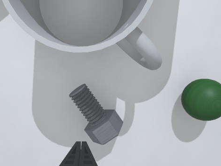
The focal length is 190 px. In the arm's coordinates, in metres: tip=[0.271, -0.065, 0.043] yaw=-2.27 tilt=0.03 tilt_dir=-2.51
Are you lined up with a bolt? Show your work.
Bolt: at (97, 116)
Where the gripper would land: (82, 108)
Offset right in the image ~ 0.013 m
Offset up in the image ~ 0.000 m
Image right, in the arm's axes = (cos(yaw), sin(yaw)) = (cos(-2.27), sin(-2.27)) = (-0.644, -0.765)
Image up, in the arm's axes = (-sin(yaw), cos(yaw)) = (0.765, -0.644)
Move = offset right * image right + offset up * image up = 0.013 * (-0.644, -0.765) + 0.000 * (0.765, -0.644) = (-0.008, -0.010) m
Target = tip + move = (0.271, -0.065) + (-0.008, -0.010) = (0.263, -0.075) m
Distance to move = sqrt((-0.008)**2 + (-0.010)**2) = 0.013 m
Lined up (within 0.02 m)? 0.013 < 0.02, so yes
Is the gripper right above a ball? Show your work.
Ball: at (205, 99)
Where the gripper would land: (82, 108)
Offset right in the image ~ 0.106 m
Offset up in the image ~ 0.019 m
Image right, in the arm's axes = (cos(yaw), sin(yaw)) = (cos(-2.27), sin(-2.27)) = (-0.644, -0.765)
Image up, in the arm's axes = (-sin(yaw), cos(yaw)) = (0.765, -0.644)
Move = offset right * image right + offset up * image up = 0.106 * (-0.644, -0.765) + 0.019 * (0.765, -0.644) = (-0.054, -0.093) m
Target = tip + move = (0.271, -0.065) + (-0.054, -0.093) = (0.217, -0.158) m
Distance to move = sqrt((-0.054)**2 + (-0.093)**2) = 0.108 m
Lined up (within 0.02 m)? 0.108 >= 0.02, so no
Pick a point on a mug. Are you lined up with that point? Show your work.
Mug: at (88, 26)
Where the gripper would land: (82, 108)
Offset right in the image ~ 0.006 m
Offset up in the image ~ 0.082 m
Image right, in the arm's axes = (cos(yaw), sin(yaw)) = (cos(-2.27), sin(-2.27)) = (-0.644, -0.765)
Image up, in the arm's axes = (-sin(yaw), cos(yaw)) = (0.765, -0.644)
Move = offset right * image right + offset up * image up = 0.006 * (-0.644, -0.765) + 0.082 * (0.765, -0.644) = (0.059, -0.057) m
Target = tip + move = (0.271, -0.065) + (0.059, -0.057) = (0.330, -0.122) m
Distance to move = sqrt(0.059**2 + (-0.057)**2) = 0.082 m
Lined up (within 0.02 m)? 0.082 >= 0.02, so no
